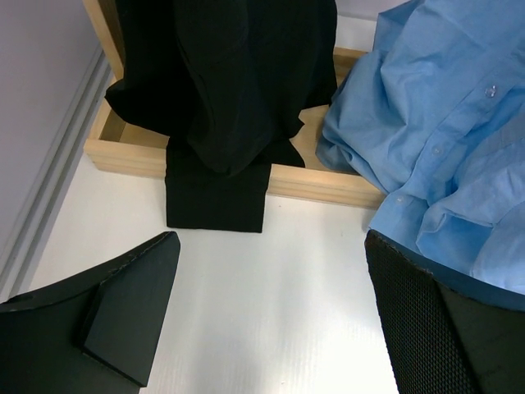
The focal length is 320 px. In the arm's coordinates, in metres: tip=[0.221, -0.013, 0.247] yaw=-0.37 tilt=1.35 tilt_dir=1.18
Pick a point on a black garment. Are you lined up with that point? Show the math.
Black garment: pixel (223, 74)
Where the gripper would land, going straight down: (249, 310)
Offset right in the picture ≈ -0.027 m
Offset up in the picture ≈ 0.095 m
Picture right, in the arm's axes = (cos(yaw), sin(yaw)) = (cos(-0.37), sin(-0.37)) = (0.932, -0.362)
Picture up, in the arm's axes = (-sin(yaw), cos(yaw)) = (0.362, 0.932)
Move = offset right * picture right + offset up * picture up = -0.027 * (0.932, -0.362) + 0.095 * (0.362, 0.932) = (0.009, 0.098) m
New position = tip + move = (0.221, -0.013) + (0.009, 0.098) = (0.230, 0.085) m
Distance to move = sqrt(0.009^2 + 0.098^2) = 0.098 m
Lined up (within 0.02 m)? 0.098 >= 0.02, so no
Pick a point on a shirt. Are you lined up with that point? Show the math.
Shirt: pixel (425, 115)
Where the gripper would land, going straight down: (249, 310)
Offset right in the picture ≈ 0.184 m
Offset up in the picture ≈ 0.193 m
Picture right, in the arm's axes = (cos(yaw), sin(yaw)) = (cos(-0.37), sin(-0.37)) = (0.932, -0.362)
Picture up, in the arm's axes = (-sin(yaw), cos(yaw)) = (0.362, 0.932)
Move = offset right * picture right + offset up * picture up = 0.184 * (0.932, -0.362) + 0.193 * (0.362, 0.932) = (0.241, 0.113) m
New position = tip + move = (0.221, -0.013) + (0.241, 0.113) = (0.462, 0.100) m
Distance to move = sqrt(0.241^2 + 0.113^2) = 0.266 m
Lined up (within 0.02 m)? 0.266 >= 0.02, so no
